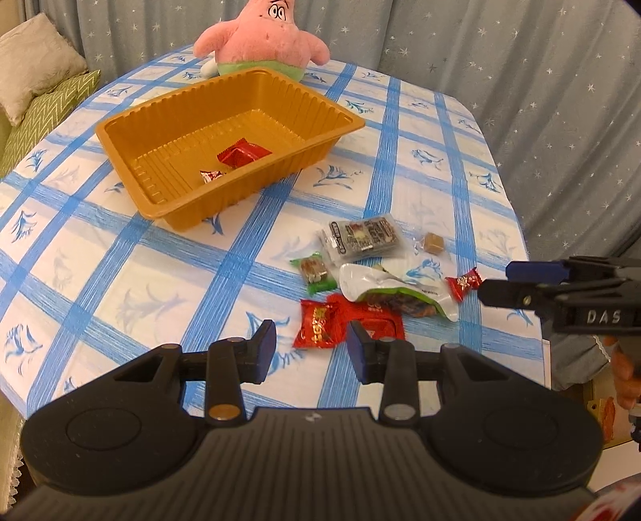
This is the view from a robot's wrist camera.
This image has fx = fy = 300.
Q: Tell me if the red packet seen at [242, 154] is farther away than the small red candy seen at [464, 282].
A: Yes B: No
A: A
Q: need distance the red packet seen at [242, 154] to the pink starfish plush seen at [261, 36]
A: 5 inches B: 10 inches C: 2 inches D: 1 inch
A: B
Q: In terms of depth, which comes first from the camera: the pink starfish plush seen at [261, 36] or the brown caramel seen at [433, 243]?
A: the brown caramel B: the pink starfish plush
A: A
